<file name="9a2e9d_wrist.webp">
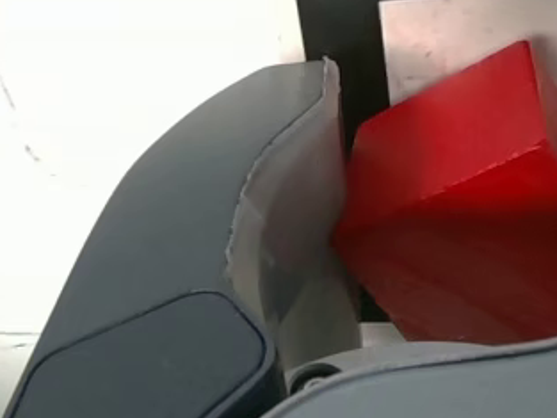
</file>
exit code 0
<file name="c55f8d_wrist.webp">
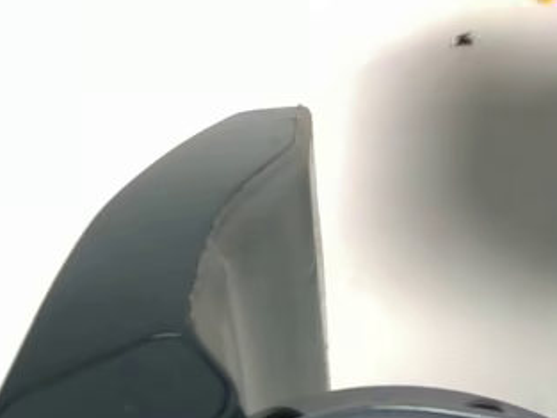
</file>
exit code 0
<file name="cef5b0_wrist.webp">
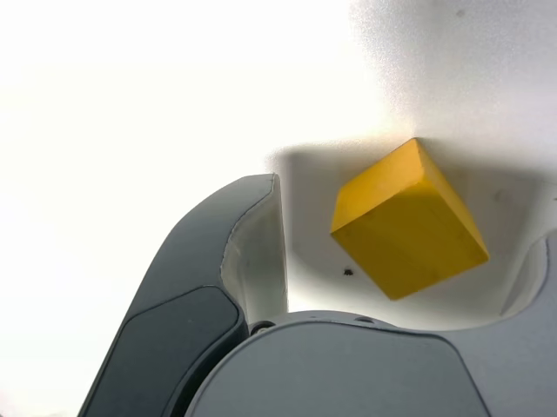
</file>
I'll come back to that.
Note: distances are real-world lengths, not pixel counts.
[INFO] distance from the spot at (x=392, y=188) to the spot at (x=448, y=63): 5.2 cm
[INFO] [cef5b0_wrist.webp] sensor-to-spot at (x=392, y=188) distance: 11.9 cm
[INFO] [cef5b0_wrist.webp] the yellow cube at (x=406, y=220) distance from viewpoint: 11.6 cm
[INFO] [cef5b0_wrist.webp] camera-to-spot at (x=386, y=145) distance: 14.5 cm
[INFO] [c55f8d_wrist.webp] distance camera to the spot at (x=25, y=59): 27.3 cm
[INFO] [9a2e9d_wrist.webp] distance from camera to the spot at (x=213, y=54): 16.0 cm
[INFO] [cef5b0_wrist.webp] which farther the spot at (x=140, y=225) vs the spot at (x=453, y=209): the spot at (x=140, y=225)
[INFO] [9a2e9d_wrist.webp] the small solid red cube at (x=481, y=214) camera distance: 11.3 cm
